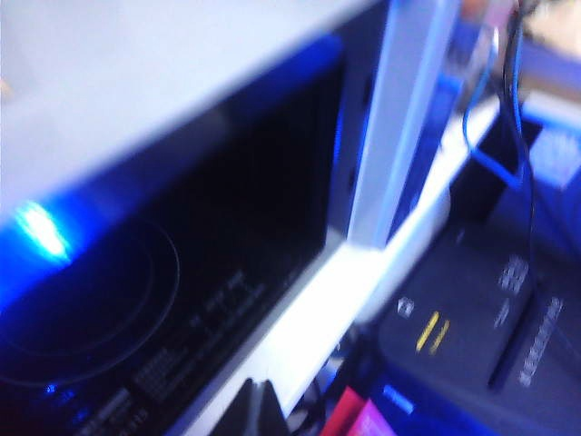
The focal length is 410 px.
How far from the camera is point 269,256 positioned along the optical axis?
13.91 inches

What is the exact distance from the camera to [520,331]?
626mm

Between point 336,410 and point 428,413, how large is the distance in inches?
6.95

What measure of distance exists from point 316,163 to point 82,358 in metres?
0.21

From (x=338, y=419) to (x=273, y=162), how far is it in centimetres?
35.8

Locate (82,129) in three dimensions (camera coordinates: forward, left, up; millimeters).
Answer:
(122, 63, 26)

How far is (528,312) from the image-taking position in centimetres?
64.7

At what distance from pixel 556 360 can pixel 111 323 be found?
60.4 centimetres

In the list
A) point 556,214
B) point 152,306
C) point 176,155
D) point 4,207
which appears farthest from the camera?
point 556,214

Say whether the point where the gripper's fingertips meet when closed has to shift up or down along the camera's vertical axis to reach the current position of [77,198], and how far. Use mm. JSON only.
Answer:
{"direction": "up", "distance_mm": 44}

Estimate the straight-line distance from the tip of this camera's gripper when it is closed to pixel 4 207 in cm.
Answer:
7.5

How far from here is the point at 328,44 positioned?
0.623 feet

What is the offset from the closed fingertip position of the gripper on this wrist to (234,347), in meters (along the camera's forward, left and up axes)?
(0.210, 0.038, -0.057)

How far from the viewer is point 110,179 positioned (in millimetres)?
123

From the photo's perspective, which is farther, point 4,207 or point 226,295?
point 226,295

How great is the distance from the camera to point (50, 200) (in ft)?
0.36

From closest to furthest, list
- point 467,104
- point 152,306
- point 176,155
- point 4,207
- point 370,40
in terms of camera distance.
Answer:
point 4,207
point 176,155
point 370,40
point 152,306
point 467,104

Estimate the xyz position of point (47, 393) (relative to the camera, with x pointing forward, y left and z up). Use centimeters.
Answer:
(26.9, 16.3, -11.4)

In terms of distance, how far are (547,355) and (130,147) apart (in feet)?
2.20

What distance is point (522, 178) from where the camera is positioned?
0.65 meters

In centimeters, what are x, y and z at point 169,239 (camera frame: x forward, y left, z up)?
(35.8, 11.2, -1.8)

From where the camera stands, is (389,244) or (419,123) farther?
(389,244)

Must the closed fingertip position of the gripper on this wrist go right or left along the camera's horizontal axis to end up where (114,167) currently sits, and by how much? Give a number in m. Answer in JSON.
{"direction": "left", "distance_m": 0.045}

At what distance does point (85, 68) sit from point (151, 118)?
0.127 ft

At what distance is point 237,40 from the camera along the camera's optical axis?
0.525ft

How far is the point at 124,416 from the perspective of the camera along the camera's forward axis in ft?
0.89

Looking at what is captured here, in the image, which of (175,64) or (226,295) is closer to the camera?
(175,64)
